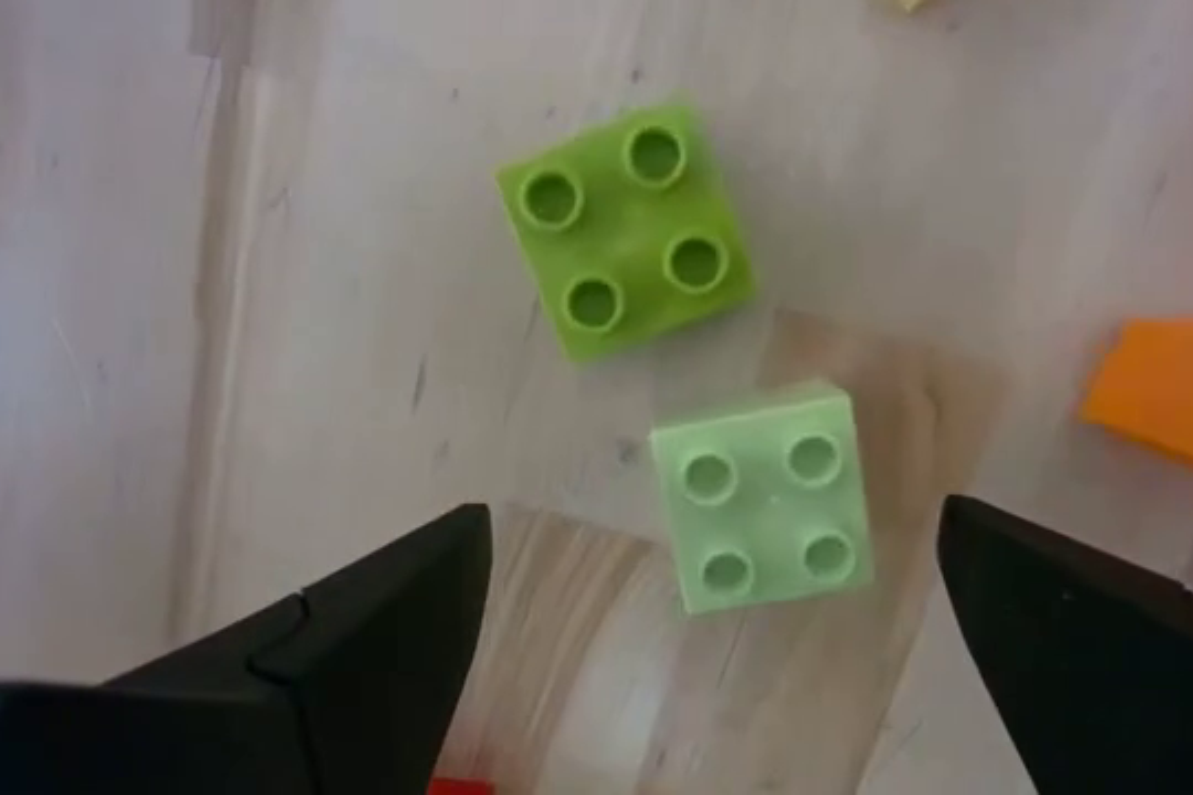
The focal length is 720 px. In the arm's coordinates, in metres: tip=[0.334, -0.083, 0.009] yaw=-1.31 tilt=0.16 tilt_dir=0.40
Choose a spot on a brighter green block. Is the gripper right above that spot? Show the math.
Brighter green block: at (624, 235)
Spot straight below the gripper: (715, 518)
Error right in the picture ~ -0.014 m
Error up in the picture ~ 0.044 m
Picture right, in the arm's axes = (cos(yaw), sin(yaw)) = (cos(-1.31), sin(-1.31)) = (0.258, -0.966)
Picture up, in the arm's axes = (-sin(yaw), cos(yaw)) = (0.966, 0.258)
Move = error right * picture right + error up * picture up = -0.014 * (0.258, -0.966) + 0.044 * (0.966, 0.258) = (0.039, 0.025) m
Target = tip + move = (0.334, -0.083) + (0.039, 0.025) = (0.373, -0.058) m
Length of the move = sqrt(0.039**2 + 0.025**2) = 0.046 m
Lined up (within 0.02 m)? 0.046 >= 0.02, so no
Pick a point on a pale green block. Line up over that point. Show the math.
Pale green block: at (758, 497)
Spot straight below the gripper: (715, 518)
Error right in the picture ~ 0.007 m
Error up in the picture ~ 0.003 m
Picture right, in the arm's axes = (cos(yaw), sin(yaw)) = (cos(-1.31), sin(-1.31)) = (0.258, -0.966)
Picture up, in the arm's axes = (-sin(yaw), cos(yaw)) = (0.966, 0.258)
Move = error right * picture right + error up * picture up = 0.007 * (0.258, -0.966) + 0.003 * (0.966, 0.258) = (0.005, -0.006) m
Target = tip + move = (0.334, -0.083) + (0.005, -0.006) = (0.339, -0.089) m
Length of the move = sqrt(0.005**2 + (-0.006)**2) = 0.008 m
Lined up before the move (within 0.02 m)? 0.008 < 0.02, so yes
